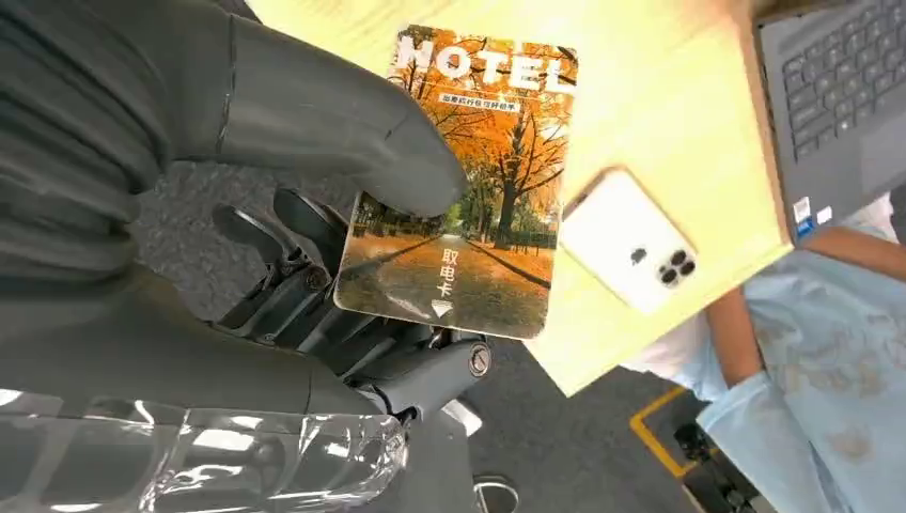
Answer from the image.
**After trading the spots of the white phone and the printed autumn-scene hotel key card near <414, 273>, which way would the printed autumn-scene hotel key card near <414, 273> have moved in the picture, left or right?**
right

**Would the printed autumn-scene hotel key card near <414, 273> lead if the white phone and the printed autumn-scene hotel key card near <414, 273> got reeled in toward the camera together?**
yes

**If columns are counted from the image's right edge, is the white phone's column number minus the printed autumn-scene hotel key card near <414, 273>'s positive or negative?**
negative

